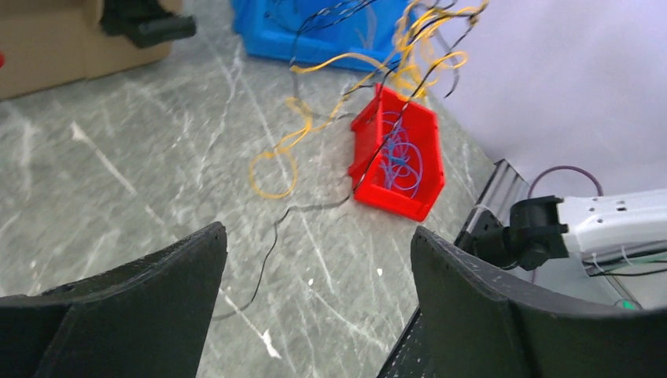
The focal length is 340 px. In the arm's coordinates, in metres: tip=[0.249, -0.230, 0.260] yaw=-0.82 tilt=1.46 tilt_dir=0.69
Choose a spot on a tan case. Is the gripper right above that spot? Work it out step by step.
Tan case: pixel (59, 50)
Spot straight below the gripper: (207, 324)
Error right in the picture ≈ -0.192 m
Error up in the picture ≈ 0.211 m
Picture right, in the arm's axes = (cos(yaw), sin(yaw)) = (cos(-0.82), sin(-0.82)) = (0.682, -0.731)
Picture up, in the arm's axes = (-sin(yaw), cos(yaw)) = (0.731, 0.682)
Move = error right × picture right + error up × picture up = -0.192 × (0.682, -0.731) + 0.211 × (0.731, 0.682) = (0.023, 0.284) m
Target = tip + move = (0.249, -0.230) + (0.023, 0.284) = (0.272, 0.054) m
Length of the move = √(0.023² + 0.284²) = 0.285 m
Lined up (within 0.02 m)? 0.285 ≥ 0.02, so no
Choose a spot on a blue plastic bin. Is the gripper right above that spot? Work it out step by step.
Blue plastic bin: pixel (320, 46)
Spot straight below the gripper: (207, 324)
Error right in the picture ≈ 0.076 m
Error up in the picture ≈ 0.401 m
Picture right, in the arm's axes = (cos(yaw), sin(yaw)) = (cos(-0.82), sin(-0.82)) = (0.682, -0.731)
Picture up, in the arm's axes = (-sin(yaw), cos(yaw)) = (0.731, 0.682)
Move = error right × picture right + error up × picture up = 0.076 × (0.682, -0.731) + 0.401 × (0.731, 0.682) = (0.345, 0.218) m
Target = tip + move = (0.249, -0.230) + (0.345, 0.218) = (0.594, -0.012) m
Length of the move = √(0.345² + 0.218²) = 0.408 m
Lined up (within 0.02 m)? 0.408 ≥ 0.02, so no
